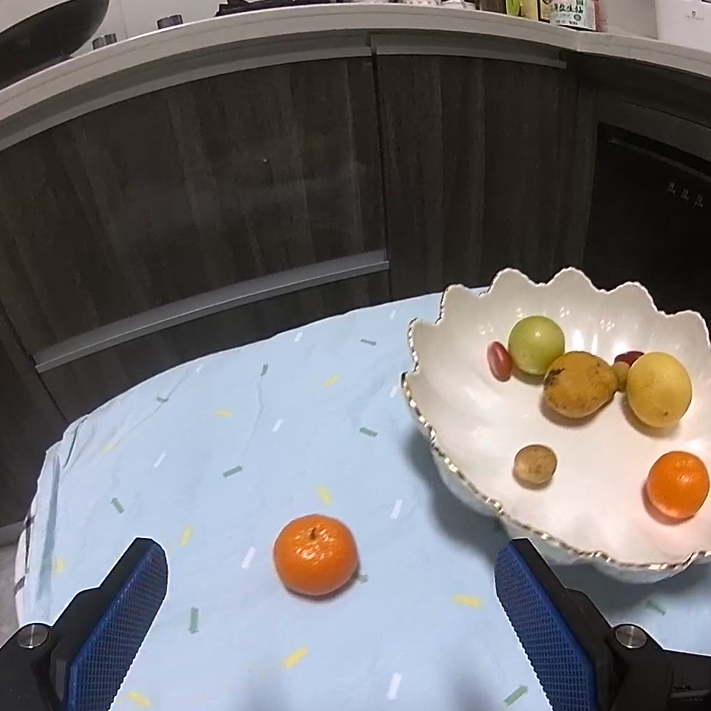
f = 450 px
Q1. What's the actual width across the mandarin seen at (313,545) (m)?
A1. 0.046 m

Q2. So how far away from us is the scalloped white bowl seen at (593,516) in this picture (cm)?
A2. 25.1 cm

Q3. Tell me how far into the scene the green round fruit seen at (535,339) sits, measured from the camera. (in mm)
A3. 324 mm

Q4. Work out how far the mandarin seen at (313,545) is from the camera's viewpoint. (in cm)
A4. 23.5 cm

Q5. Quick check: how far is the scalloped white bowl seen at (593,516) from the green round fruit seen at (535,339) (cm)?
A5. 14.4 cm

